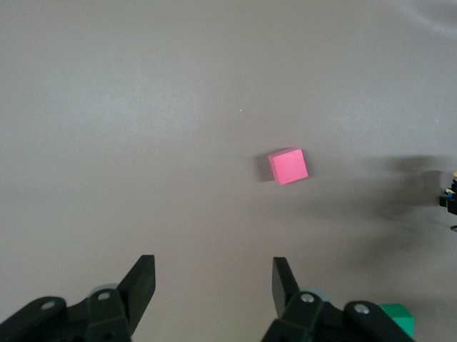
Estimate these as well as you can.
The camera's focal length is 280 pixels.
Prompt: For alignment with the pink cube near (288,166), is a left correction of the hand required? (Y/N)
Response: N

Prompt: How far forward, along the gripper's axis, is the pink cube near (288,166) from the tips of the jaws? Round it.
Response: 0.40 m

